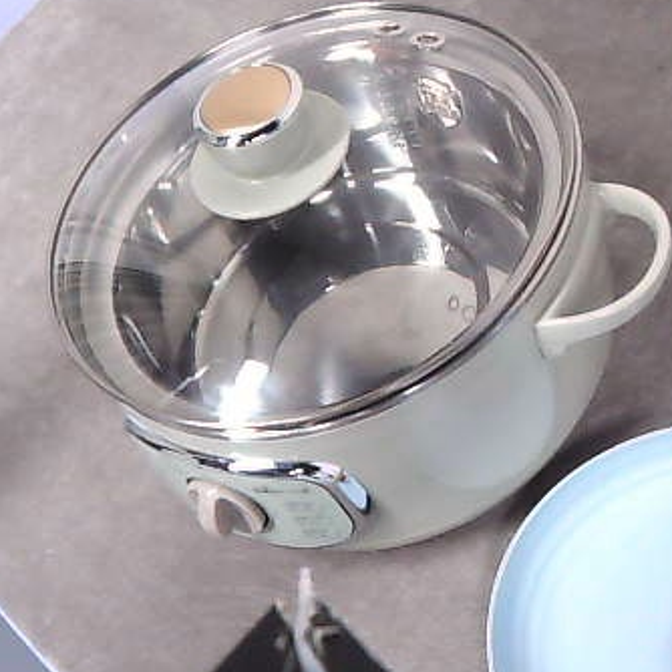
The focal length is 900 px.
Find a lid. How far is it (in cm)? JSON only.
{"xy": [246, 276], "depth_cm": 50.7}
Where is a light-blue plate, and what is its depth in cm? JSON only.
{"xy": [630, 582], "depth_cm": 40.2}
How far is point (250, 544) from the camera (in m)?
0.484
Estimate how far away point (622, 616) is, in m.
0.397
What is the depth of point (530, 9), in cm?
60.5
